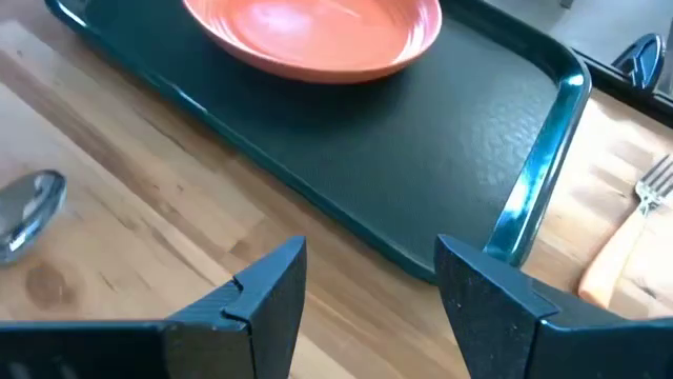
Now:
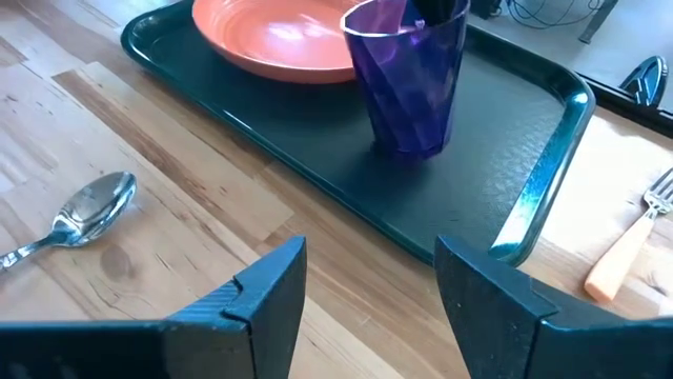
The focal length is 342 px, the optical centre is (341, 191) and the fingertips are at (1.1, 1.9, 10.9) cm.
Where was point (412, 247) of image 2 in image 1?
[397, 254]
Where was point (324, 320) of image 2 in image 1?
[304, 347]
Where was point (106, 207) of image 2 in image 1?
[29, 218]
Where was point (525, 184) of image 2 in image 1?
[518, 177]
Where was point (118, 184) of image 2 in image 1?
[42, 186]
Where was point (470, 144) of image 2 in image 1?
[459, 131]
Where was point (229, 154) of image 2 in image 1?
[186, 142]
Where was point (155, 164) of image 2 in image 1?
[94, 157]
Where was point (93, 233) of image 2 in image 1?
[12, 247]
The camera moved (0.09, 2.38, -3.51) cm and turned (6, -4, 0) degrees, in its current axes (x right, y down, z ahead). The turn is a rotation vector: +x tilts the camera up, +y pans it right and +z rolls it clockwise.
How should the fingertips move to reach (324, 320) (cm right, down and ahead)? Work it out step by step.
Same point in image 1: (304, 347)
Lens distortion: small
With the camera's turn undone = (304, 347) rotated by (-6, 4, 0) degrees = (327, 392)
Disparity in y = 392 - 320 = 72 px
Pixels from centre = 392 - 191 = 201 px
Depth = (focal length × move down - pixels from centre × move ahead) / disparity = (342 × 2.38 - 201 × (-3.51)) / 72 = (813.96 - (-705.51)) / 72 = 1519.47 / 72 = 21.1 cm
Right of the camera = (x - centre x) × depth / focal length = (324 - 341) × 21.1 / 342 = -1.0 cm
Down from the camera = (y - centre y) × depth / focal length = (320 - 191) × 21.1 / 342 = 8.0 cm
Offset = (right, down, depth) - fingertips = (-1.0, 8.0, 21.1) - (1.1, 1.9, 10.9) = (-2.1, 6.1, 10.2) cm
Is that point where the fingertips would close? no
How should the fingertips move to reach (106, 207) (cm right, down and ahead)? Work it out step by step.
Same point in image 1: (29, 218)
Lens distortion: small
With the camera's turn undone = (29, 218) rotated by (-6, 4, 0) degrees = (66, 252)
Disparity in y = 252 - 207 = 45 px
Pixels from centre = 252 - 191 = 61 px
Depth = (focal length × move down - pixels from centre × move ahead) / disparity = (342 × 2.38 - 61 × (-3.51)) / 45 = (813.96 - (-214.11)) / 45 = 1028.07 / 45 = 22.8 cm
Right of the camera ≈ -15.9 cm
Down from the camera ≈ 1.1 cm
Offset = (right, down, depth) - fingertips = (-15.9, 1.1, 22.8) - (1.1, 1.9, 10.9) = (-17.0, -0.8, 11.9) cm
Is that point where the fingertips would close? no
